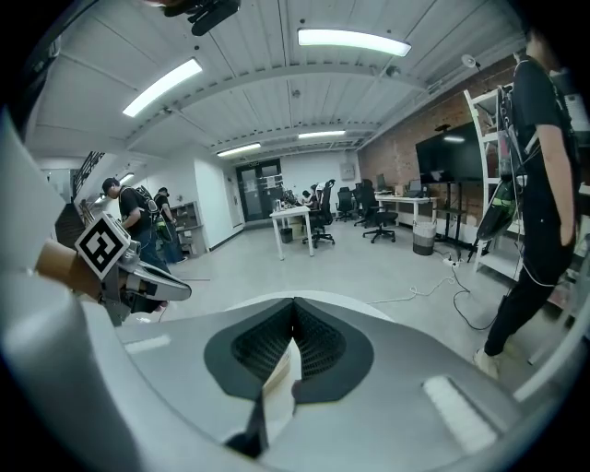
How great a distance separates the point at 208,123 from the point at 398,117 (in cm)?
411.5

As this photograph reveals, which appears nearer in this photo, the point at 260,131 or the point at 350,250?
the point at 350,250

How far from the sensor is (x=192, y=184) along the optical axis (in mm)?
2785

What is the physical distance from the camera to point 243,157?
4.23 meters

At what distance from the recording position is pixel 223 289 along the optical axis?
1.55 meters

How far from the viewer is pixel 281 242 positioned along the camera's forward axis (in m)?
3.08

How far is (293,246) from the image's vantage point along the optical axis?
2.74 metres

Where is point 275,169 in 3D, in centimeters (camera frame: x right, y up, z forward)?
(-72.4, 211.1, 458.6)

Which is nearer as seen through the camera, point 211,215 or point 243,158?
point 211,215

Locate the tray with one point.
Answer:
(277, 379)

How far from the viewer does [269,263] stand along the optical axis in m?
2.15

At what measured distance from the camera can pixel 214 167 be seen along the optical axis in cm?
350.2

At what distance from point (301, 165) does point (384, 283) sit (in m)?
4.37

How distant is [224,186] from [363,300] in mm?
4534

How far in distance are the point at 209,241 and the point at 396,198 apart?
424.8 cm

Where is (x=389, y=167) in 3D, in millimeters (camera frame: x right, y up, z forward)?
(2473, 1659, 3109)

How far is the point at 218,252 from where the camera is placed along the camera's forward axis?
3040 millimetres

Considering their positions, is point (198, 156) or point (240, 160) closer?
point (198, 156)
